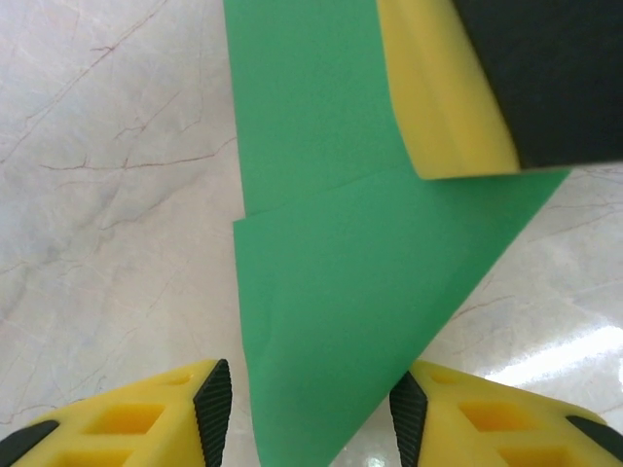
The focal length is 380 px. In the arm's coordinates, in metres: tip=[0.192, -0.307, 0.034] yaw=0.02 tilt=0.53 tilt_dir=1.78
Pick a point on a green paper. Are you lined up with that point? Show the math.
Green paper: pixel (331, 273)
Going straight down, the gripper lands at: (312, 368)
Gap right in the picture: about 0.004 m
Gap up in the picture: about 0.025 m
Picture right, in the arm's axes = (cos(yaw), sin(yaw)) = (cos(0.02), sin(0.02)) = (1.000, 0.020)
Picture up, in the arm's axes = (-sin(yaw), cos(yaw)) = (-0.020, 1.000)
Move = gap right * picture right + gap up * picture up = 0.004 * (1.000, 0.020) + 0.025 * (-0.020, 1.000) = (0.004, 0.025) m
Target = tip + move = (0.192, -0.307) + (0.004, 0.025) = (0.196, -0.282) m
Distance to move = sqrt(0.004^2 + 0.025^2) = 0.025 m
Lined up (within 0.02 m)? 0.025 >= 0.02, so no
